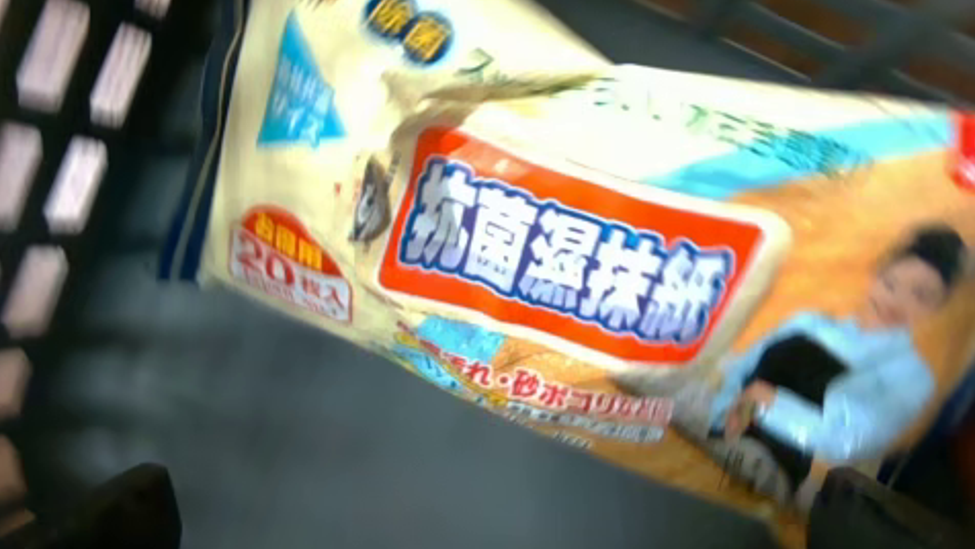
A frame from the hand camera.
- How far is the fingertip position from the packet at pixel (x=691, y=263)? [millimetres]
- Approximately 85 millimetres.
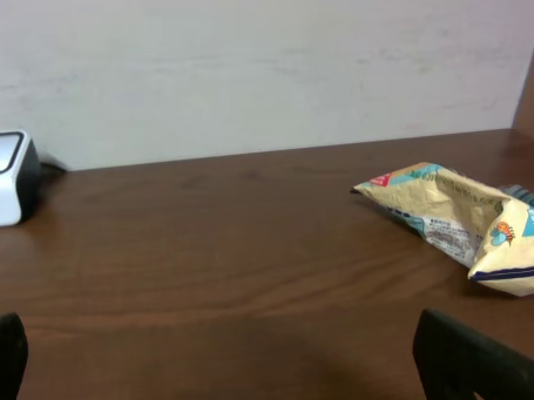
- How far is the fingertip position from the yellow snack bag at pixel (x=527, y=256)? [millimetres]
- Approximately 284 millimetres.
